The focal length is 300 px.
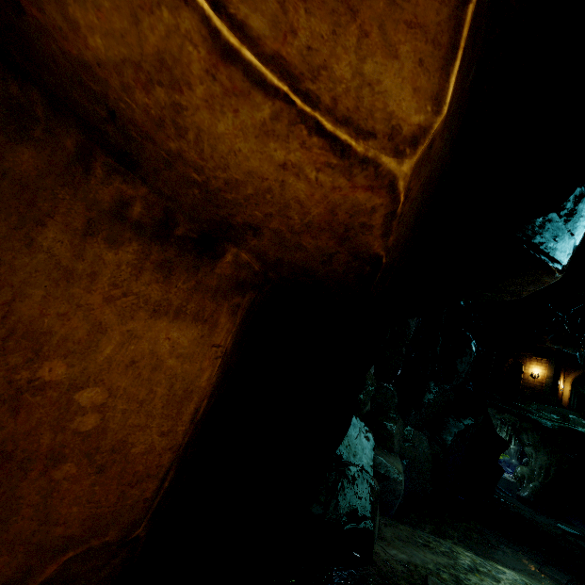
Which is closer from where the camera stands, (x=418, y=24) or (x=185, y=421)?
(x=418, y=24)

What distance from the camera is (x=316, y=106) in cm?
111

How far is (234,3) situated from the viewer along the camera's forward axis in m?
0.95

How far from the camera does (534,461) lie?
79.5 ft

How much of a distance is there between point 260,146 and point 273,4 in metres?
0.45

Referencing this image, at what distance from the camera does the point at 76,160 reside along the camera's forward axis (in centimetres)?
149

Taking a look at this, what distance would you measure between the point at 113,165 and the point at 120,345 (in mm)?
911

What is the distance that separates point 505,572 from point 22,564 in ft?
34.2

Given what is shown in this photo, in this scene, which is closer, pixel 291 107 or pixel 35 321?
pixel 291 107

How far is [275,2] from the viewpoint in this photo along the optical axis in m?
1.03

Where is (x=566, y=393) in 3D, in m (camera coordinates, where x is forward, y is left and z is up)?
(36.72, -32.87, -12.08)

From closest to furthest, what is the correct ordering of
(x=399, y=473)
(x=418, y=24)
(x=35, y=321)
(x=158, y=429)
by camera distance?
(x=418, y=24), (x=35, y=321), (x=158, y=429), (x=399, y=473)

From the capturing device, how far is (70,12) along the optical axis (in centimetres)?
100

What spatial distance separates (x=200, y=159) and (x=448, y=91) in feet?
3.64

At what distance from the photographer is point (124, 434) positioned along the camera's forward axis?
1535mm

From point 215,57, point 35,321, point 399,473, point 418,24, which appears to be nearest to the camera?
point 215,57

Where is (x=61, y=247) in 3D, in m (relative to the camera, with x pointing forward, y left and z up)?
(1.44, 1.11, 0.22)

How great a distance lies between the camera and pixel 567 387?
36876mm

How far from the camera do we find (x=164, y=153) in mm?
1341

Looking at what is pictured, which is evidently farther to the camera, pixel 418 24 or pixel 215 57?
pixel 418 24

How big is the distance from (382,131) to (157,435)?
183cm

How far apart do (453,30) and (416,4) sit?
189mm

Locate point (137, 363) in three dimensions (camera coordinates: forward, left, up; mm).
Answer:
(1547, 802, -363)
